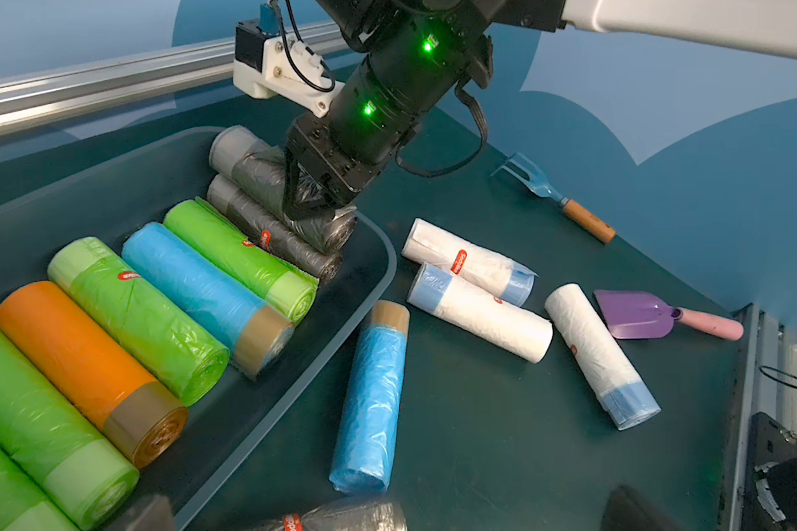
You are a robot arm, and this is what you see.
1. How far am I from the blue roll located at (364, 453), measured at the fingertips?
Something like 22.3 cm.
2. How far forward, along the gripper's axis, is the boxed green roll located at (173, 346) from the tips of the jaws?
17.5 cm forward.
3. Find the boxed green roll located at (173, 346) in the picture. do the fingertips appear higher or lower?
In the picture, the fingertips appear lower than the boxed green roll located at (173, 346).
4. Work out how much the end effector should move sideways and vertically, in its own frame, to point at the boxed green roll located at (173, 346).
It's 14.5 cm left and 9.7 cm down.
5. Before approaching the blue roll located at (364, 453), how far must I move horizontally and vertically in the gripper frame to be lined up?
It's 1.3 cm left and 16.5 cm down in the gripper's frame.
